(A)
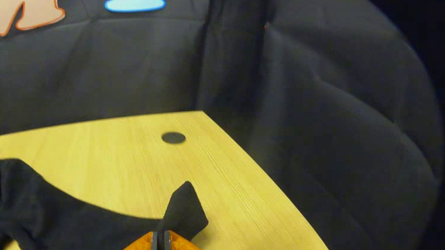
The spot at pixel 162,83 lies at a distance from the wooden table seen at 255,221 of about 48.3 cm.
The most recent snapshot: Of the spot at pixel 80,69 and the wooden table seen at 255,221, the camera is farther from the spot at pixel 80,69.
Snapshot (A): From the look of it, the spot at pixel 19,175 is 17.7 cm from the camera.
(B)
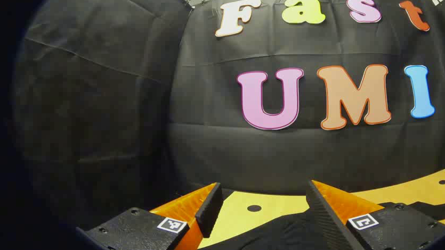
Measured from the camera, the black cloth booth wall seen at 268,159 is 68.0 cm away.
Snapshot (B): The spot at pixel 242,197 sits 66.0 cm from the camera.
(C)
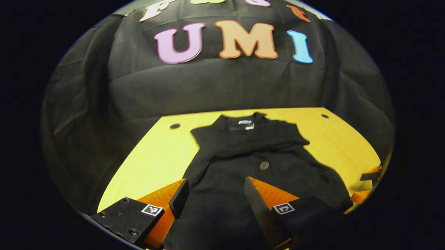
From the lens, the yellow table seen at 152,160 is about 31.0 cm away.
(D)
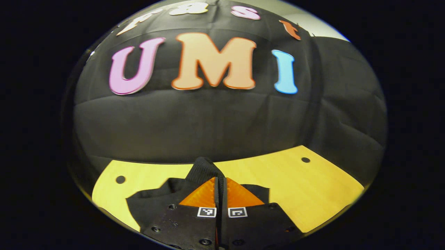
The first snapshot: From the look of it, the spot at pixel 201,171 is 32.4 cm from the camera.
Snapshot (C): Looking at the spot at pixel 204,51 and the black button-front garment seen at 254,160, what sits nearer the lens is the black button-front garment seen at 254,160.
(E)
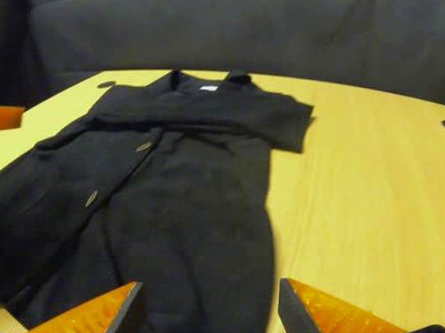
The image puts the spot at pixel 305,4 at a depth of 59.8 cm.
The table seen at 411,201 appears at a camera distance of 28.4 cm.
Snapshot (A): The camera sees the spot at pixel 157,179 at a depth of 28.2 cm.
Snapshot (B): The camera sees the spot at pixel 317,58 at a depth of 58.9 cm.
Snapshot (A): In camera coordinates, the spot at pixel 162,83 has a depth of 55.9 cm.
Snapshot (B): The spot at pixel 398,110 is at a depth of 41.6 cm.
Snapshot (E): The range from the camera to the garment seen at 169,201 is 28.2 cm.
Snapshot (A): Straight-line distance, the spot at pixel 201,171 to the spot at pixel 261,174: 11.3 cm.
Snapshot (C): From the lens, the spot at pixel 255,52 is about 50.4 cm away.
